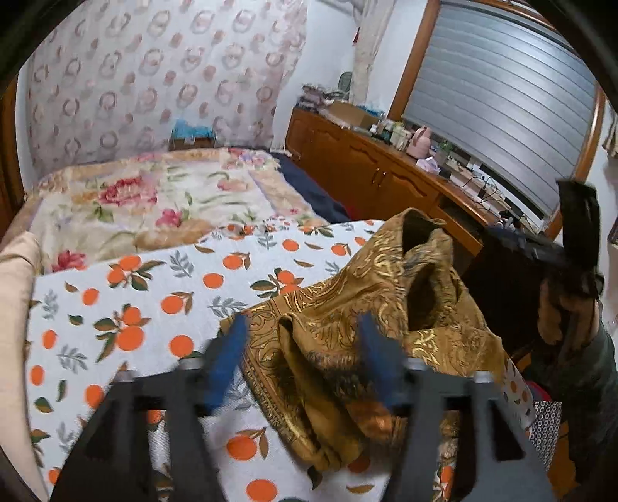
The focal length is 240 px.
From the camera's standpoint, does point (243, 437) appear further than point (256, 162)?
No

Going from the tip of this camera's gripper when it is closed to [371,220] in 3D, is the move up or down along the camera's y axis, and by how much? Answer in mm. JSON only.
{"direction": "up", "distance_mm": 101}

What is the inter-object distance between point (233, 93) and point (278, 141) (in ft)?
2.091

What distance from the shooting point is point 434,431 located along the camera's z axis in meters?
0.044

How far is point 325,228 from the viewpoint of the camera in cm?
33.2

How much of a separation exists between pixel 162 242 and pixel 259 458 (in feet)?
1.848

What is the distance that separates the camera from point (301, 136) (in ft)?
5.886

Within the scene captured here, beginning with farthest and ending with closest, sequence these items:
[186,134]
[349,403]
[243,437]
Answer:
[186,134]
[243,437]
[349,403]

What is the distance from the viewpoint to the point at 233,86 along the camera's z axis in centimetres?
137.2

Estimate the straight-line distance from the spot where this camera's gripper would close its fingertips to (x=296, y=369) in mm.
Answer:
31

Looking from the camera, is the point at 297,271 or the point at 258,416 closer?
the point at 258,416

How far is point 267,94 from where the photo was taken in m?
1.546

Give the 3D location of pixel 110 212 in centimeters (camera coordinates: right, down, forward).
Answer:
(-60.4, -14.7, 55.9)

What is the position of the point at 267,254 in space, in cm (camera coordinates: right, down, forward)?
(-3.9, -0.6, 26.3)

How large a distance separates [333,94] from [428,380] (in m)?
1.973

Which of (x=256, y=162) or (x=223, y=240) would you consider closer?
(x=223, y=240)

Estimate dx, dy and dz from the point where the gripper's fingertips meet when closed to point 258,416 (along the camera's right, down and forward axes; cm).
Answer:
(-3.1, 7.6, 1.0)

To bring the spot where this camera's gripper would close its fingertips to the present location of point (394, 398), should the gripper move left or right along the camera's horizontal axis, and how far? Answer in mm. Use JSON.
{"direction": "right", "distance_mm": 29}

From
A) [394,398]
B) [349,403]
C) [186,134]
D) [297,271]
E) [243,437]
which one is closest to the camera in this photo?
[394,398]

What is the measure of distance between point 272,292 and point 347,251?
12.4cm

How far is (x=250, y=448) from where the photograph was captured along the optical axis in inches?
4.76

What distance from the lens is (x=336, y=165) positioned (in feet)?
5.159

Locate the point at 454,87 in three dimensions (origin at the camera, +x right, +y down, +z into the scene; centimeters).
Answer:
(103.0, -117.4, 106.0)

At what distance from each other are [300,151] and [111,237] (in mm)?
1671

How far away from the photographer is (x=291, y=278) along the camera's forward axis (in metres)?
0.248

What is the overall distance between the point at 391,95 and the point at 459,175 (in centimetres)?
81.7

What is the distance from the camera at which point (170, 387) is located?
6.1cm
